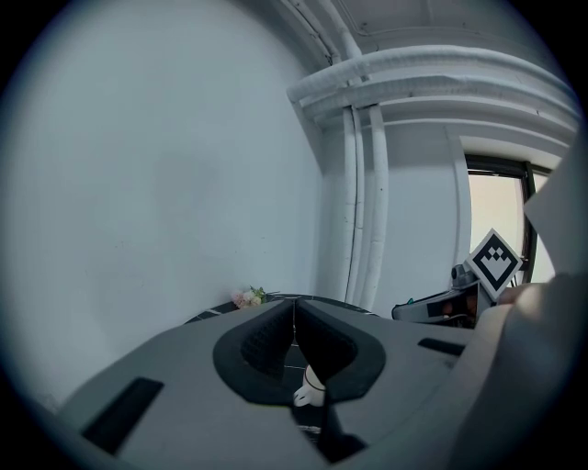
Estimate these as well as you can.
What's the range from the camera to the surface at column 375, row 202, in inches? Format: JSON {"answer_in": 30.6}
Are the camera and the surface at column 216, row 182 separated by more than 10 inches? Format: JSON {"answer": true}
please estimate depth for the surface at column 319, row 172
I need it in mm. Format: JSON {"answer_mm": 1183}
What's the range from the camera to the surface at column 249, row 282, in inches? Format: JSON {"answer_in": 26.5}
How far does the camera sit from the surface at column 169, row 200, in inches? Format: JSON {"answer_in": 14.5}
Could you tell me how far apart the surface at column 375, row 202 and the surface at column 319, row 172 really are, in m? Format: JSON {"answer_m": 0.612}
